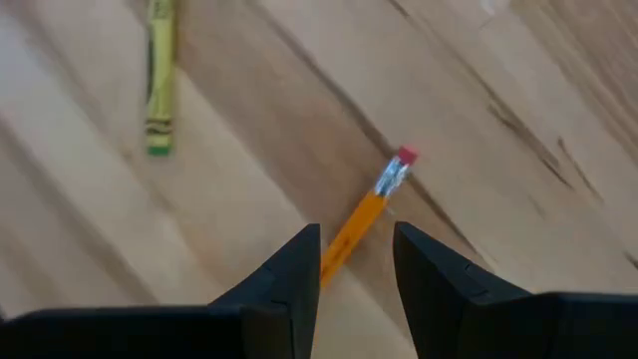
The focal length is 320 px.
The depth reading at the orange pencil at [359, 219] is 123 mm.
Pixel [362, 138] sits 121 mm from the camera.
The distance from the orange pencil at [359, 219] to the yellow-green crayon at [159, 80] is 98 mm.
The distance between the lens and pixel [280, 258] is 78 mm.
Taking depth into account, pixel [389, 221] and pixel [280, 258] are 59 mm apart.
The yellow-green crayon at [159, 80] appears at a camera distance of 132 mm.
